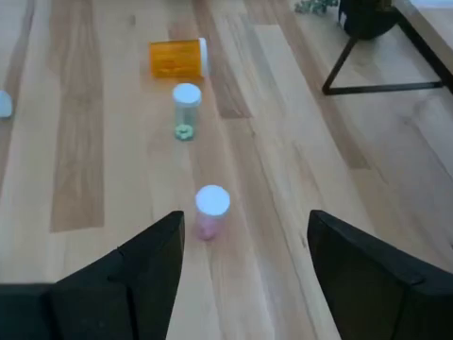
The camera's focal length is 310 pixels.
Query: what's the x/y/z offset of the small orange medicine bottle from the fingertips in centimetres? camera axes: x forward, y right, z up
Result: (25.3, -5.9, 15.4)
